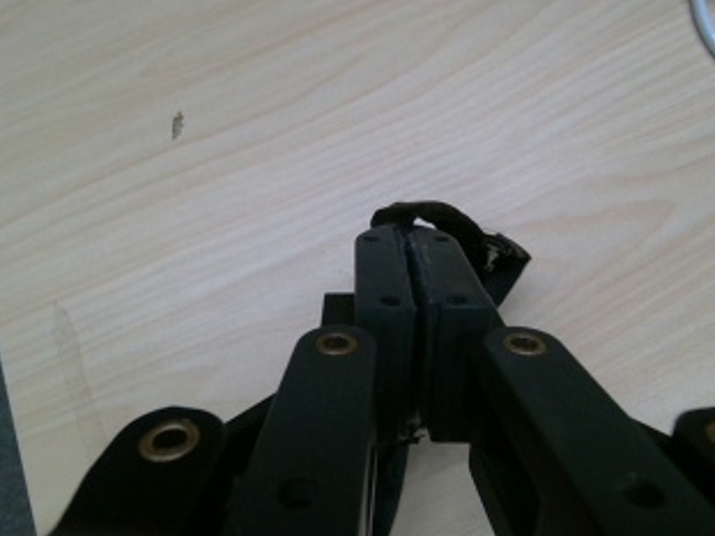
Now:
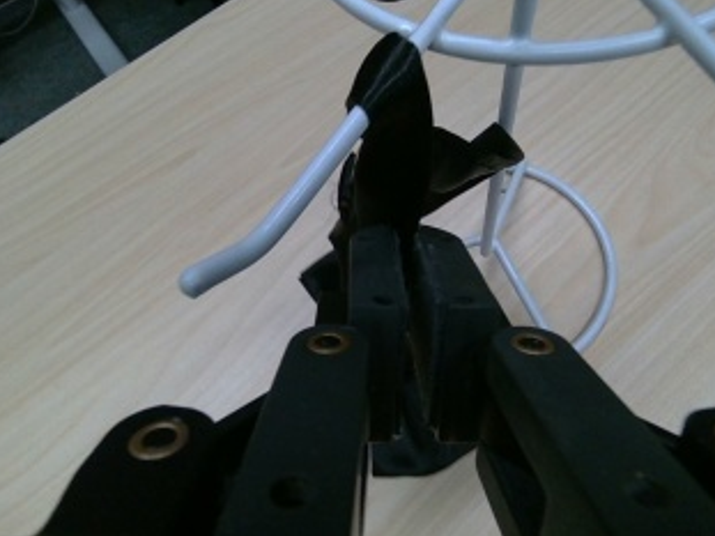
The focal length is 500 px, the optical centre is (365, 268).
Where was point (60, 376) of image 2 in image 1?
[320, 29]
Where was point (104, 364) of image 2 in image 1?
[370, 27]
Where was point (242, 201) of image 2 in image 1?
out of view
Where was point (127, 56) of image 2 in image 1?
out of view
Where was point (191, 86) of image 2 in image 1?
out of view
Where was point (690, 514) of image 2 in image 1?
on the gripper
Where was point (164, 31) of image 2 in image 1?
out of view
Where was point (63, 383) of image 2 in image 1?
[322, 36]
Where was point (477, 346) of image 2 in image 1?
on the gripper
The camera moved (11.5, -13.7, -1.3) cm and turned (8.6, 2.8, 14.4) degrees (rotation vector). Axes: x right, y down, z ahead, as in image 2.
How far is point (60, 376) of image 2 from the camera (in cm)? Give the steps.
In image 1: (320, 29)
Lens distortion: small
Corrected for the turn = (320, 29) rotated by (-8.6, -2.8, -14.4) degrees = (252, 134)
Shift in y = 134 − 376 = -242 px
Pixels from centre = 134 − 268 = -134 px
Depth = (focal length × move down − pixels from centre × move ahead) / shift = (500 × (-13.7) − (-134) × (-1.3)) / (-242) = (-6850 − 174.2) / (-242) = -7024.2 / (-242) = 29.0 cm
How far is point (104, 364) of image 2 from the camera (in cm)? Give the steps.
In image 1: (370, 27)
Lens distortion: small
Corrected for the turn = (370, 27) rotated by (-8.6, -2.8, -14.4) degrees = (298, 121)
Shift in y = 121 − 364 = -243 px
Pixels from centre = 121 − 268 = -147 px
Depth = (focal length × move down − pixels from centre × move ahead) / shift = (500 × (-13.7) − (-147) × (-1.3)) / (-243) = (-6850 − 191.1) / (-243) = -7041.1 / (-243) = 29.0 cm
